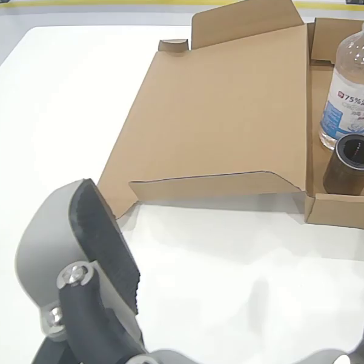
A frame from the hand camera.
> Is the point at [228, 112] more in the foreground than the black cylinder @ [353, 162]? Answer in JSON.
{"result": false}
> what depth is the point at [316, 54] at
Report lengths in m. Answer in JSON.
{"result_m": 0.442}
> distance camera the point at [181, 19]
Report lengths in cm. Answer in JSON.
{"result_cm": 214.2}
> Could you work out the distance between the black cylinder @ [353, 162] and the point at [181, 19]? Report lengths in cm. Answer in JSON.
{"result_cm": 220.8}
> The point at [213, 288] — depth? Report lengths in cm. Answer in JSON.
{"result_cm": 31.4}
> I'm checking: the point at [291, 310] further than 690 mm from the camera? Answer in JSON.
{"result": false}
